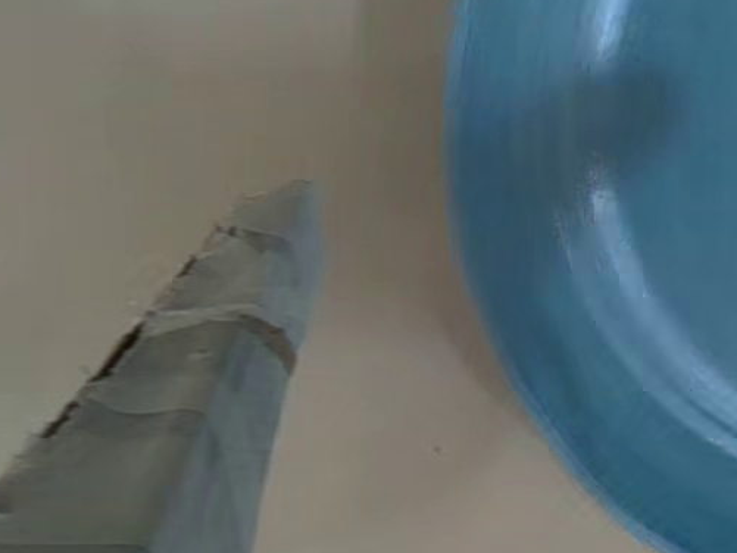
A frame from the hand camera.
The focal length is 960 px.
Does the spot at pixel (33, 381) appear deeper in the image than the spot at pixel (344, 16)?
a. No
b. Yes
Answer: b. Yes
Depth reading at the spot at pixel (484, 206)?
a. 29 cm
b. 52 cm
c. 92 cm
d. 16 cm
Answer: d. 16 cm
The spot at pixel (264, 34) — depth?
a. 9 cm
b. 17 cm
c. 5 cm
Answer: b. 17 cm
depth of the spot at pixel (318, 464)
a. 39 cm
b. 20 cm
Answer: b. 20 cm
